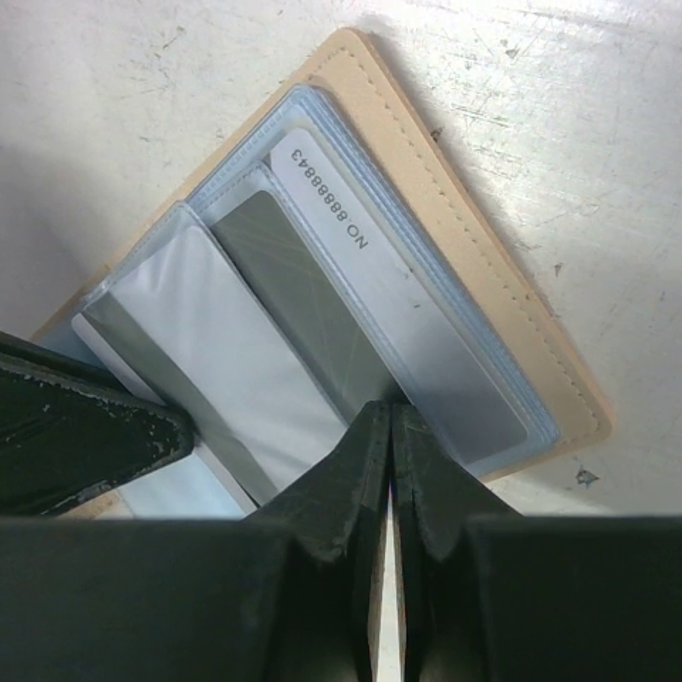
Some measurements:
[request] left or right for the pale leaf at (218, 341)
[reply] Left, I think.
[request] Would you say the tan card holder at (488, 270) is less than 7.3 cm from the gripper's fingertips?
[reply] Yes
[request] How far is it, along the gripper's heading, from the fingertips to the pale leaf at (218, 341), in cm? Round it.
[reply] About 2 cm, forward only.
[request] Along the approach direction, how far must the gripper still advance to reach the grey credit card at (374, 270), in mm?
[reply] That'd be 20 mm.
